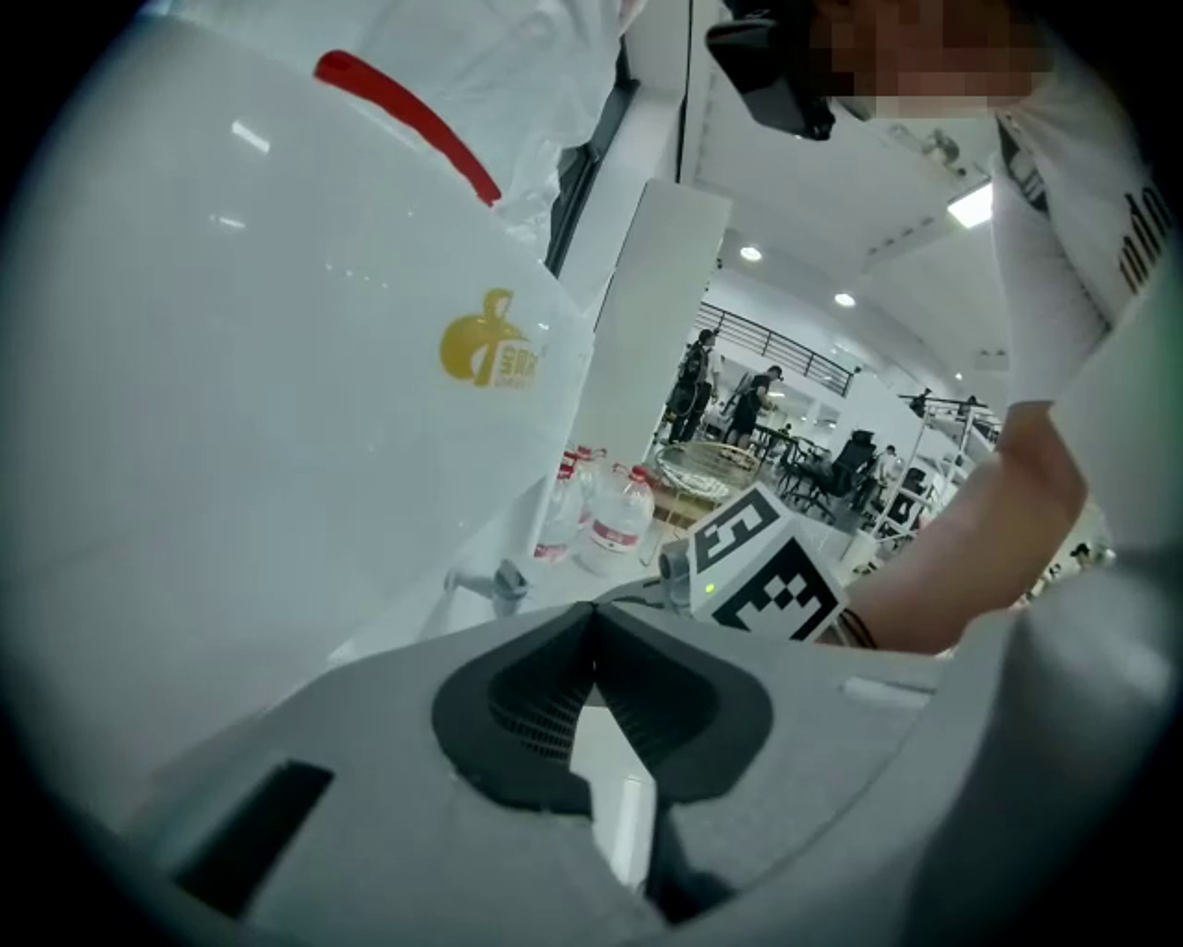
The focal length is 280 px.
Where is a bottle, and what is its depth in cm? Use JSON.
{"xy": [621, 518], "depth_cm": 115.4}
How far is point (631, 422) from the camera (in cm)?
129.6
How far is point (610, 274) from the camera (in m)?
1.126
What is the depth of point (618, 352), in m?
1.228
